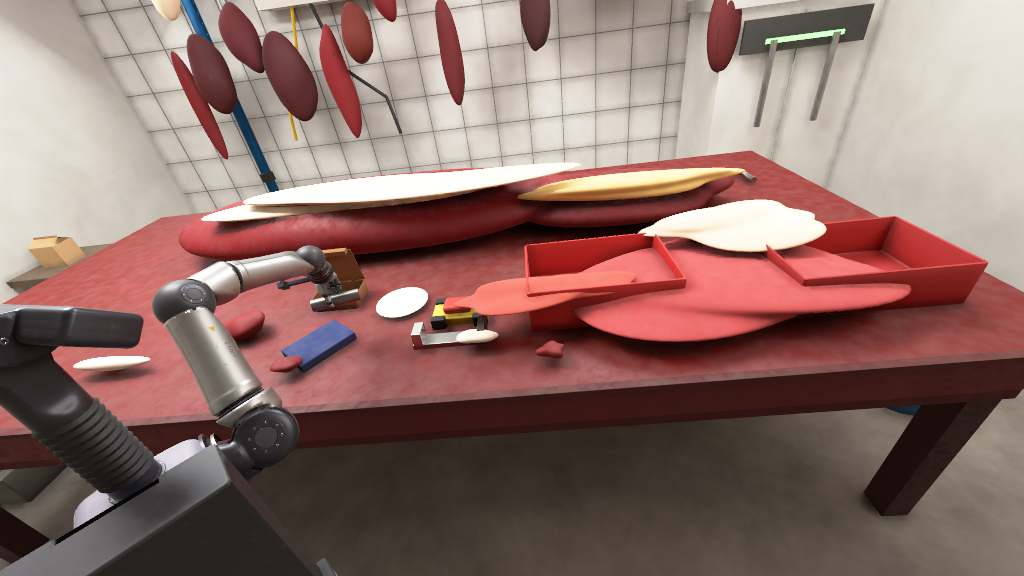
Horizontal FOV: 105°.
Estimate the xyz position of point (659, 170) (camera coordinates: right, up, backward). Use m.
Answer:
(0.615, 0.490, -1.660)

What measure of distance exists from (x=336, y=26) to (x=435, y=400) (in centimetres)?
354.4

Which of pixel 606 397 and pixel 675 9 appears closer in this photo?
pixel 606 397

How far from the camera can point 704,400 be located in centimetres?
102.2

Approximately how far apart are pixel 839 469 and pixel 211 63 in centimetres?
449.2

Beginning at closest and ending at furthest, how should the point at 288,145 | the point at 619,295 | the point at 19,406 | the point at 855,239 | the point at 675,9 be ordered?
1. the point at 19,406
2. the point at 619,295
3. the point at 855,239
4. the point at 675,9
5. the point at 288,145

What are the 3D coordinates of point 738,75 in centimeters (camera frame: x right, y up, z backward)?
(160.9, 151.0, -282.7)

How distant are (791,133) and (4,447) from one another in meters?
4.38

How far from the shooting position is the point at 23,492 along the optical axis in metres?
1.88

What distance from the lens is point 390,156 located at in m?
3.84

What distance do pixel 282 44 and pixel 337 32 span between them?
0.58 metres

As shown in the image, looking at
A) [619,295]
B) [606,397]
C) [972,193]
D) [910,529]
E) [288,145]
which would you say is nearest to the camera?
[606,397]

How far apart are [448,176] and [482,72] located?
231.7 centimetres

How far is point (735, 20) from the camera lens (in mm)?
2624

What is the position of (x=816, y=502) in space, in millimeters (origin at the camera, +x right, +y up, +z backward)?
(1148, -809, -1501)

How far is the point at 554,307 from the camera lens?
1.13 meters

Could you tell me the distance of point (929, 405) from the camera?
3.981 ft

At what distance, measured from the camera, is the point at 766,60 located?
272.4 centimetres

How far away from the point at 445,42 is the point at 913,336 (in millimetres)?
3069

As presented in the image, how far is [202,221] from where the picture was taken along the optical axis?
5.976 ft

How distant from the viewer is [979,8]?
2070 millimetres

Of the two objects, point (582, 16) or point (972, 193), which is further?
point (582, 16)

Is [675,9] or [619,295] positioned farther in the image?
[675,9]
